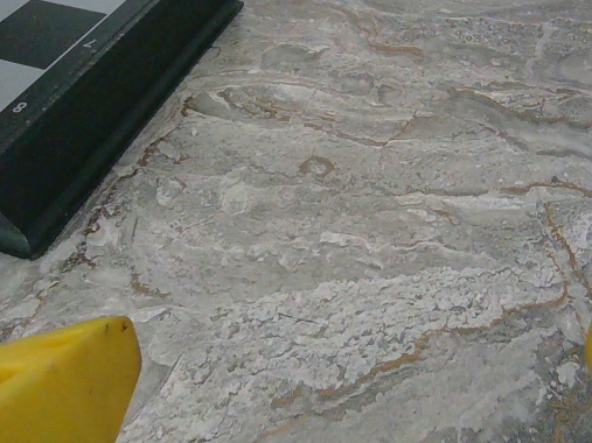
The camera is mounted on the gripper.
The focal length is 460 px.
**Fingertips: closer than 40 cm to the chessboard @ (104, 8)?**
Yes

